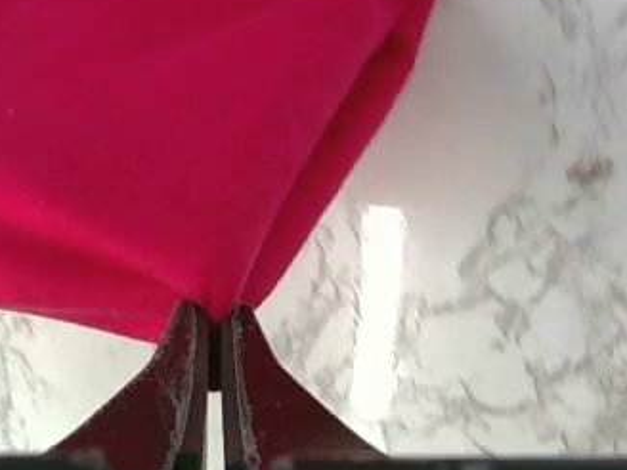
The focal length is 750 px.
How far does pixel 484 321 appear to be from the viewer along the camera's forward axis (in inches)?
10.11

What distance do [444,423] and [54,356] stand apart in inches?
7.39

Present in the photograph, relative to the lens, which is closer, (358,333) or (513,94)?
(513,94)

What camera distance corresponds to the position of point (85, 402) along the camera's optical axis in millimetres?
344

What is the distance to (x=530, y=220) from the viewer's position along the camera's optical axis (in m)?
0.245

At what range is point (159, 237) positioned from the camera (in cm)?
14.9

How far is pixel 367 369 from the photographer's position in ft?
0.911

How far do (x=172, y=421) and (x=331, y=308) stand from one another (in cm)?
19.5

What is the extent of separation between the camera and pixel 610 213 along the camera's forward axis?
0.771 ft

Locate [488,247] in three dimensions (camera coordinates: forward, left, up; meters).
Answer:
(0.252, -0.056, -0.004)

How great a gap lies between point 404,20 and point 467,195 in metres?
0.061

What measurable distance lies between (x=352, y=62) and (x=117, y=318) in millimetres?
105

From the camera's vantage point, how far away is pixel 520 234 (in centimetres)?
24.7

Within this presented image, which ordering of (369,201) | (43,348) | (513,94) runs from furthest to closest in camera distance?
(43,348) > (369,201) > (513,94)

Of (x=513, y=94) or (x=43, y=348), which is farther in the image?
(x=43, y=348)

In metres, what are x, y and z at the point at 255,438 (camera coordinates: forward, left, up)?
(0.083, 0.007, -0.022)

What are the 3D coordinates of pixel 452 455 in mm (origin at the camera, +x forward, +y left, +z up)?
(269, -48, -77)

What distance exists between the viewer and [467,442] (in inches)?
10.45

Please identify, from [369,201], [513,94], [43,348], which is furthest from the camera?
[43,348]

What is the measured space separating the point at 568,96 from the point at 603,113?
11 millimetres

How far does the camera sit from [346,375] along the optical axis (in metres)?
0.282

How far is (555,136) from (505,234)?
0.112ft
